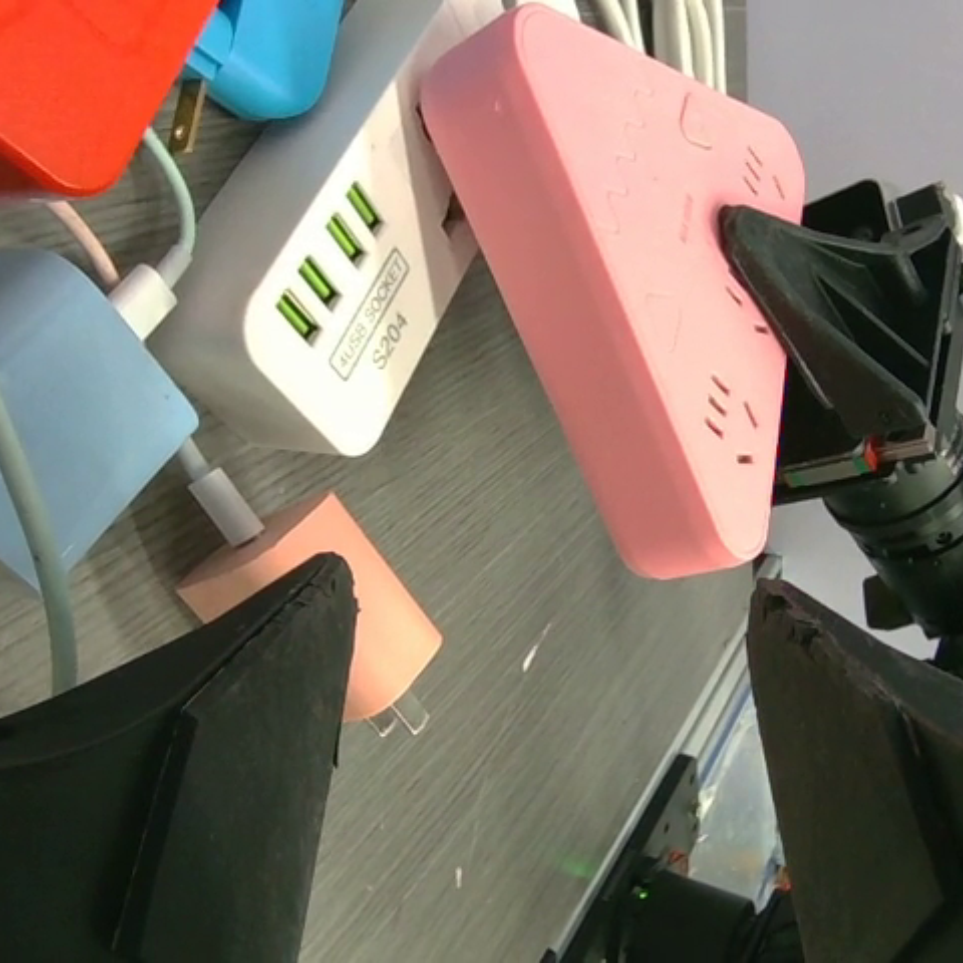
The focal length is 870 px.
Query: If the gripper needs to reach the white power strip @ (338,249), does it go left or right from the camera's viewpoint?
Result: Left.
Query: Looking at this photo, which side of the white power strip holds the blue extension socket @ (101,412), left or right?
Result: Left.
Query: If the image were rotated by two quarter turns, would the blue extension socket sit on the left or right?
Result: Right.
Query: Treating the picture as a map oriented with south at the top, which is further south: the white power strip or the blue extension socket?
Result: The white power strip.
